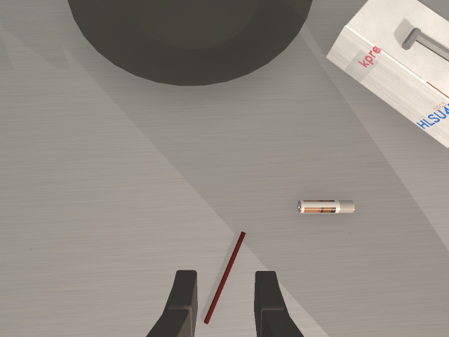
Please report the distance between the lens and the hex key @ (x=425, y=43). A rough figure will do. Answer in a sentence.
The hex key @ (x=425, y=43) is at a depth of 24 centimeters.
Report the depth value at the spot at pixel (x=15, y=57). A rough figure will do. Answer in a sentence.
Along the camera's viewing axis, the spot at pixel (x=15, y=57) is 29 centimeters out.
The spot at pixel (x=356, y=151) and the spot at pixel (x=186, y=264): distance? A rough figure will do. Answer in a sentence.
A string stretched from the spot at pixel (x=356, y=151) to the spot at pixel (x=186, y=264) would measure 17 centimeters.
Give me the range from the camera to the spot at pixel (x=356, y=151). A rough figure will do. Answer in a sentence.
The spot at pixel (x=356, y=151) is at a depth of 28 centimeters.
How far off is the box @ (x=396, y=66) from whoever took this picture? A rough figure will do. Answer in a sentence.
The camera depth at the box @ (x=396, y=66) is 25 centimeters.
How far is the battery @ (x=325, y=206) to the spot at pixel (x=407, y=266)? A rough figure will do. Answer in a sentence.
The estimated distance from the spot at pixel (x=407, y=266) to the battery @ (x=325, y=206) is 8 centimeters.
